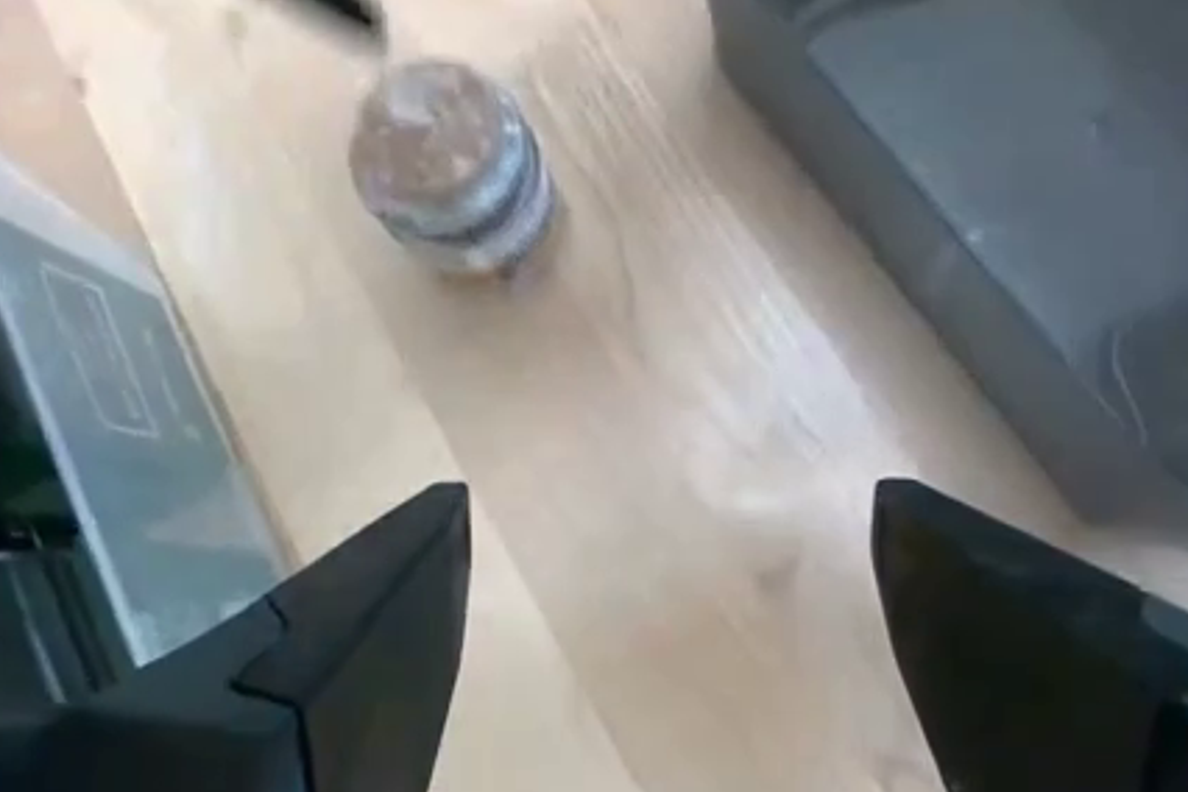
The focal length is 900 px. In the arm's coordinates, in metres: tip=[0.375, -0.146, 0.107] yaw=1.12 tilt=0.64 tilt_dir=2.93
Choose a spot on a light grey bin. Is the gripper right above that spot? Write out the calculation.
Light grey bin: at (1086, 191)
Spot straight below the gripper: (710, 552)
Offset right in the picture ≈ 0.094 m
Offset up in the picture ≈ 0.086 m
Picture right, in the arm's axes = (cos(yaw), sin(yaw)) = (cos(1.12), sin(1.12)) = (0.436, 0.900)
Picture up, in the arm's axes = (-sin(yaw), cos(yaw)) = (-0.900, 0.436)
Move = offset right × picture right + offset up × picture up = 0.094 × (0.436, 0.900) + 0.086 × (-0.900, 0.436) = (-0.036, 0.122) m
New position = tip + move = (0.375, -0.146) + (-0.036, 0.122) = (0.339, -0.024) m
Length of the move = √((-0.036)² + 0.122²) = 0.127 m
Lined up (within 0.02 m)? 0.127 ≥ 0.02, so no
